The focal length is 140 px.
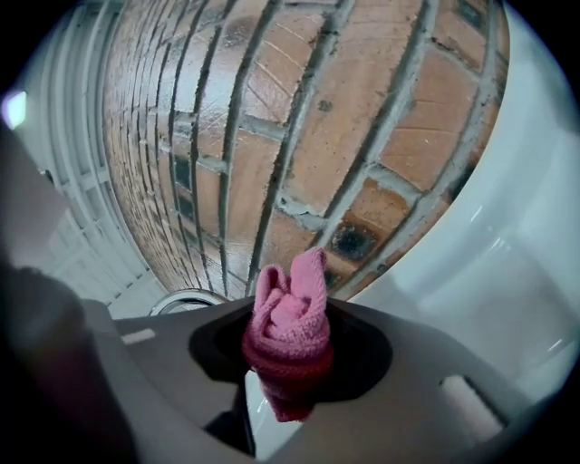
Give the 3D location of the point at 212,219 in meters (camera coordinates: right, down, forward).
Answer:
(-0.122, -0.016, 0.195)

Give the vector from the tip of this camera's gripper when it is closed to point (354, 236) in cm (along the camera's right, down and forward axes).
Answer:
(6.7, -4.6, 1.6)

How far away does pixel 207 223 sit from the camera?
0.672 feet

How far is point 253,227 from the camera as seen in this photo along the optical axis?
0.552 feet

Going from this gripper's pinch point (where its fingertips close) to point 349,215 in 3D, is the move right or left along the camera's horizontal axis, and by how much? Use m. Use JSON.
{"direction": "right", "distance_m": 0.058}

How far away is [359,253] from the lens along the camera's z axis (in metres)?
0.130

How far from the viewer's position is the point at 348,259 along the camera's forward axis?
0.456 ft

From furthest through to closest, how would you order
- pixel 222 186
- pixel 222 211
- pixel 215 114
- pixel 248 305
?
pixel 222 211 → pixel 222 186 → pixel 215 114 → pixel 248 305

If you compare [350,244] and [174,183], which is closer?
[350,244]

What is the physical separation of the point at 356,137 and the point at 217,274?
14.27 inches

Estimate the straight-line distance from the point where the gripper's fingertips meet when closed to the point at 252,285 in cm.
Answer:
18.0

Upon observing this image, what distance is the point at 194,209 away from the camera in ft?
0.665

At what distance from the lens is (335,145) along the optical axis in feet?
0.293

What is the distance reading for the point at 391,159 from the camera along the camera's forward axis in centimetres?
7.9

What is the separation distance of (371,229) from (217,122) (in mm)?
183

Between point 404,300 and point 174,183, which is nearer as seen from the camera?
point 404,300

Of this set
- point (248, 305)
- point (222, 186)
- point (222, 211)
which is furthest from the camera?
point (222, 211)

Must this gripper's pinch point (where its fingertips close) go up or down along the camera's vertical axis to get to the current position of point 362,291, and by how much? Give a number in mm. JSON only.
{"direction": "down", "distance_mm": 26}

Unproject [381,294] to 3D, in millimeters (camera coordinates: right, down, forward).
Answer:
(103, 75, 133)

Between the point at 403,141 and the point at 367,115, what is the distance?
0.101 ft

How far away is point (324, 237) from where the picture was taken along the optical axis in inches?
5.36

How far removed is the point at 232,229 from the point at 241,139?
120mm

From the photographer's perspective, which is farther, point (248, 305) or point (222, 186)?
point (222, 186)

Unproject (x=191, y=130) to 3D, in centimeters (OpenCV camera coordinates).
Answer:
(-12.2, -12.1, 12.4)

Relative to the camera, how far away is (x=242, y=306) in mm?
72

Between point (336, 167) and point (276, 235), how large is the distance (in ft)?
0.320

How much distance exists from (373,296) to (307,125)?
0.623ft
